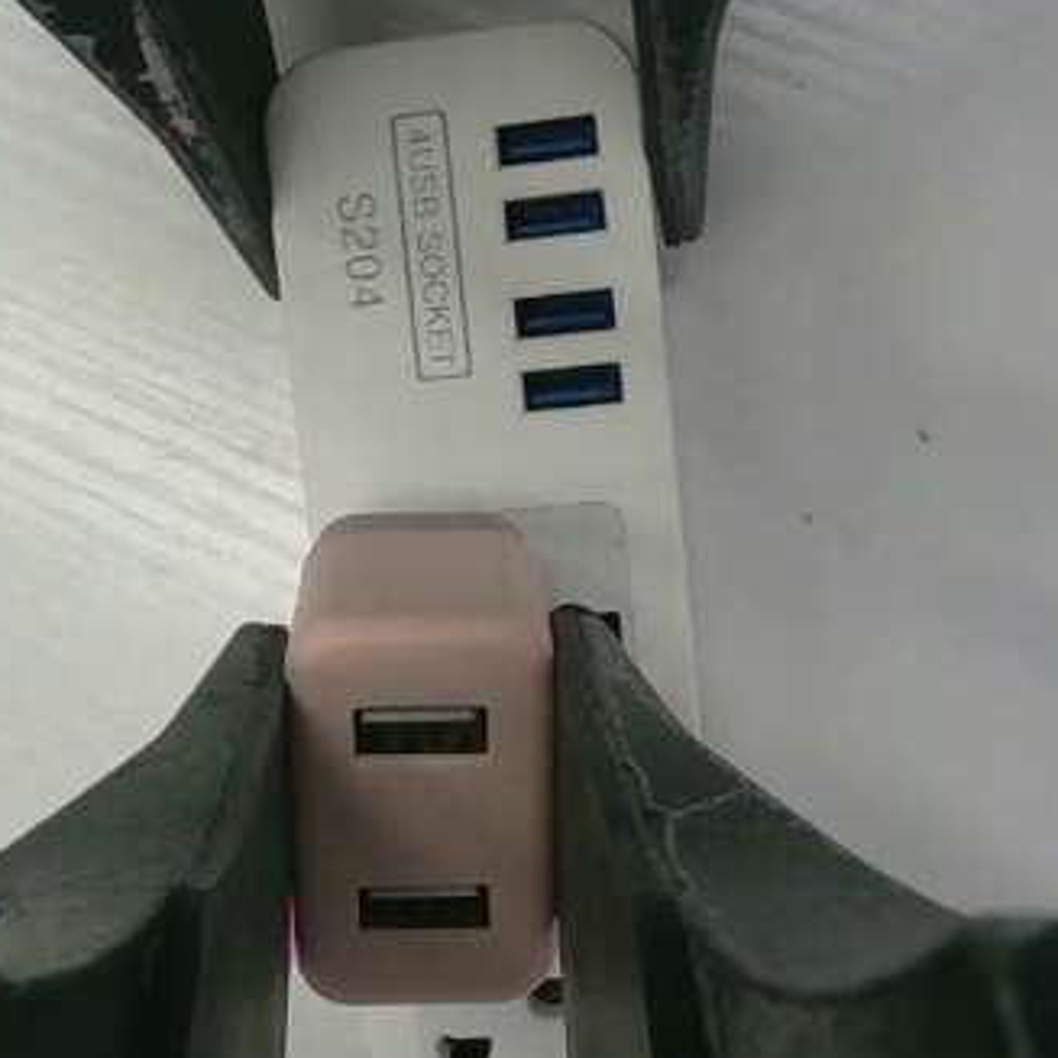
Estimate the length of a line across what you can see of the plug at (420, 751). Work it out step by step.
Physical size ≈ 5.0 cm
Edge pixels: (420, 516), (420, 1004)
Size in the image = 1004 - 516 = 488 px
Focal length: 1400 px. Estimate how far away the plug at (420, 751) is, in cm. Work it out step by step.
Distance from the camera = focal length · physical size / size in the image = 1400 · 5.0 / 488 = 14.3 cm
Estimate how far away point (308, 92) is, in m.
0.178
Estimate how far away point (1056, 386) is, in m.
0.202
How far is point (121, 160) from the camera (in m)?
0.215
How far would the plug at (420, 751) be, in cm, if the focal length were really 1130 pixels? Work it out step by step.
Distance from the camera = focal length · physical size / size in the image = 1130 · 5.0 / 488 = 11.6 cm
